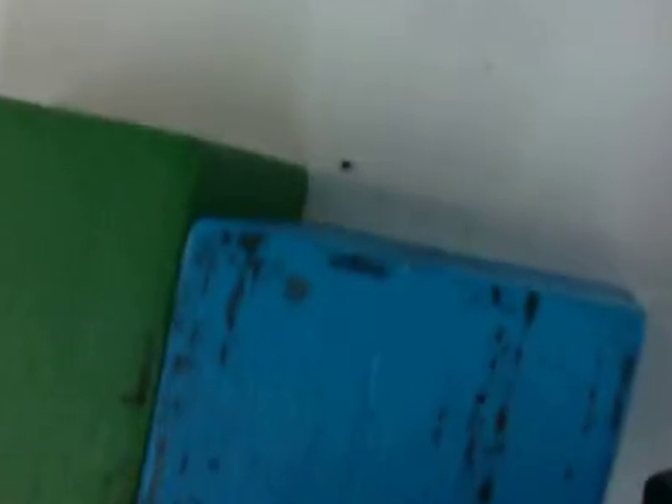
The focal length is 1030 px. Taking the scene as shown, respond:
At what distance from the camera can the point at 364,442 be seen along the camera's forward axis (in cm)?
11.1

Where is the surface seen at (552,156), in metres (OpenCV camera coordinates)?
(0.033, -0.014, 0.157)

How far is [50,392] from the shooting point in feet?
0.394

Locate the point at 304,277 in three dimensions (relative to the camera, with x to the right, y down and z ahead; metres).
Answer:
(-0.003, 0.003, 0.113)

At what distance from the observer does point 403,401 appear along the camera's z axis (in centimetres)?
11.0

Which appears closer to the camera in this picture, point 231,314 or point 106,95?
point 231,314

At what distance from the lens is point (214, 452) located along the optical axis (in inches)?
4.50

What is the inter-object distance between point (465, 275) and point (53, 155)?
50mm

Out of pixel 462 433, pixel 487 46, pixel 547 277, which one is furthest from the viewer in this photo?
pixel 487 46

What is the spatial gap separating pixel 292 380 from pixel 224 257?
16mm

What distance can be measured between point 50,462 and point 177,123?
0.068 meters

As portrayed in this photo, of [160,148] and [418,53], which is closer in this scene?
[160,148]

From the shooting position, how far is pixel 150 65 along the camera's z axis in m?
0.171

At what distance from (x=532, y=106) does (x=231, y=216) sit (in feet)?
0.176

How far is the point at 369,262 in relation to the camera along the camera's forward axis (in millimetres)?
111

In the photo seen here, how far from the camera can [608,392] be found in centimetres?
10.6

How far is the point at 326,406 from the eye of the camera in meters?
0.112

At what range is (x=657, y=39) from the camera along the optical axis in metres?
0.153

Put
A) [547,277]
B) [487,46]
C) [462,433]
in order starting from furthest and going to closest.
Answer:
[487,46], [547,277], [462,433]

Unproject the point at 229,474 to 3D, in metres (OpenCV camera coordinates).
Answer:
(-0.012, 0.025, 0.114)

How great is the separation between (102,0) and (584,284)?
9.1cm

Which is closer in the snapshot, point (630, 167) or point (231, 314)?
point (231, 314)
